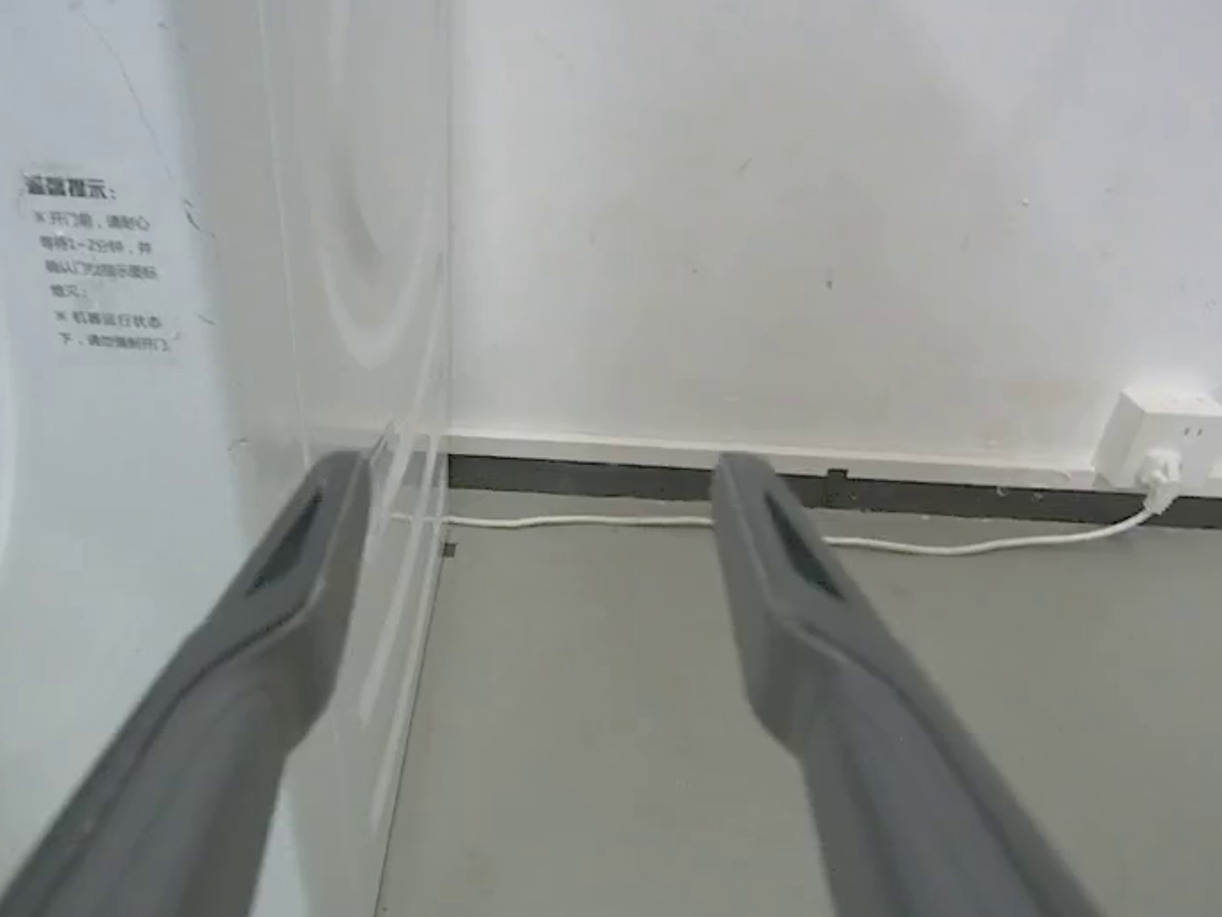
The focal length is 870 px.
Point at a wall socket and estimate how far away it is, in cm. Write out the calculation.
Pixel: (1176, 421)
Edge pixels: (1111, 419), (1211, 464)
Span in the image = sqrt((1211 - 1111)^2 + (464 - 419)^2) = 110 px
Real span: about 10.8 cm
Distance from the camera = focal length * real span / span in the image = 870 * 10.8 / 110 = 85.4 cm
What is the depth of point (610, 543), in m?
0.843
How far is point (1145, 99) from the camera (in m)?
0.682
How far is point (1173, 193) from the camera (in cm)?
71.8
